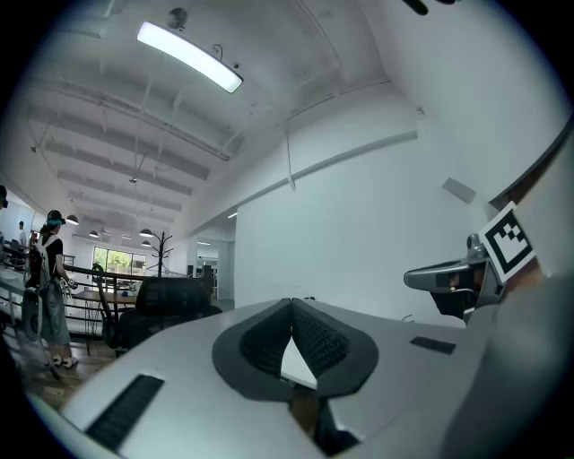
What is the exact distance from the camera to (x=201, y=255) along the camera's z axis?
4668 mm

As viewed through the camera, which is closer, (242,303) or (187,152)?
(242,303)

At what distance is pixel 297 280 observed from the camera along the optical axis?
46.34 inches

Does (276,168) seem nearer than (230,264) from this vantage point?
Yes

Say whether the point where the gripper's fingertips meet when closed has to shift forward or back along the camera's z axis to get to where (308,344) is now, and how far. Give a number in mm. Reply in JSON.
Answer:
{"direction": "back", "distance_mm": 35}

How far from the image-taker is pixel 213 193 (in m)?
2.666

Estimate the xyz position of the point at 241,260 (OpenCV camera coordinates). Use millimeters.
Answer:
(-631, 400, 1703)

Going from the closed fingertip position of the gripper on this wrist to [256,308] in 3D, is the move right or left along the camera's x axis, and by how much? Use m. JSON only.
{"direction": "left", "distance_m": 0.032}

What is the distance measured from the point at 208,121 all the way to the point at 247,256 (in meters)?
2.411

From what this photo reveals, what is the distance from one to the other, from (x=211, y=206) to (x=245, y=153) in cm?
128.6

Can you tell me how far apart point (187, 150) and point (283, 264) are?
328.8 centimetres

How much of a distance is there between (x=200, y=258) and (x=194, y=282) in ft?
16.555

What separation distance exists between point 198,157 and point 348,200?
3.448 meters

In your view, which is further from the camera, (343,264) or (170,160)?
(170,160)

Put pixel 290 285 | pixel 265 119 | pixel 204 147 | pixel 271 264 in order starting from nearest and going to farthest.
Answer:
pixel 290 285, pixel 271 264, pixel 265 119, pixel 204 147

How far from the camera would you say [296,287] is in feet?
3.837

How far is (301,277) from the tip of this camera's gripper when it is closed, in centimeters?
111.3

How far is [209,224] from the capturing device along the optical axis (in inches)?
108.82

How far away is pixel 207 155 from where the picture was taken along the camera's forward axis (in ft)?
8.636

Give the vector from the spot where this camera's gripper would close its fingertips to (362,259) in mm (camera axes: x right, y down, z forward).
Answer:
(516, 159, 789)

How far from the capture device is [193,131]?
5.576ft

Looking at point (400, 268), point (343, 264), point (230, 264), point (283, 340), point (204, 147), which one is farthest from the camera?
point (230, 264)

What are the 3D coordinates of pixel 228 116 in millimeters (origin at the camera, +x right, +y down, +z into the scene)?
(-1029, -1895, 1766)

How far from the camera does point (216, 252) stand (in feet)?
16.919

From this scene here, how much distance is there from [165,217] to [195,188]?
8.376ft

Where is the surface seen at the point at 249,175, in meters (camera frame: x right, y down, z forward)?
(-0.589, -0.808, 1.875)

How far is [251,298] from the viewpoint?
4.839ft
